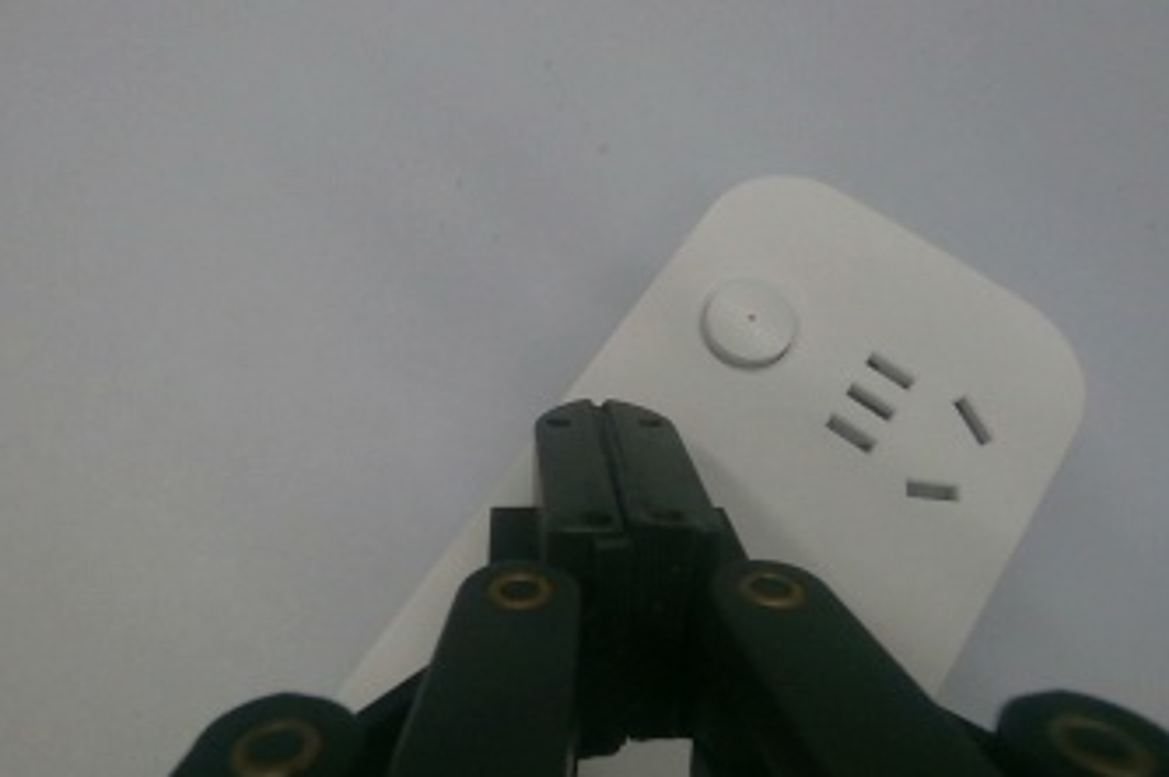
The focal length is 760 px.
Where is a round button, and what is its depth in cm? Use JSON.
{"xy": [747, 323], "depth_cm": 11.8}
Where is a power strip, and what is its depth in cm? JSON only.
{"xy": [894, 439], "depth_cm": 11.4}
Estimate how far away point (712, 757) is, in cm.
6.8
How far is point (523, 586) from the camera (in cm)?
7.0
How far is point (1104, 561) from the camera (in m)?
0.141
